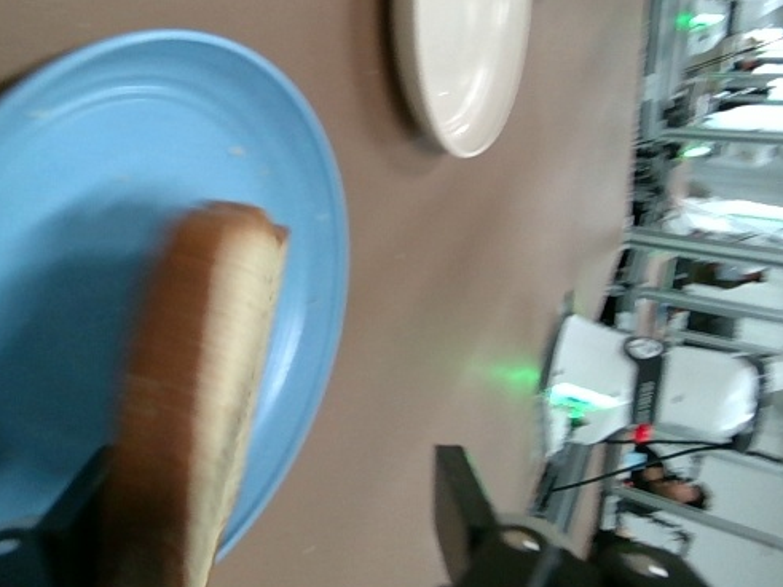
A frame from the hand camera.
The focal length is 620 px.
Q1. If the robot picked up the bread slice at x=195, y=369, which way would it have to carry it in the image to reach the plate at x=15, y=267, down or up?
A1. up

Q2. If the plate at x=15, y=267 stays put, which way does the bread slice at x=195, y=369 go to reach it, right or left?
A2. left

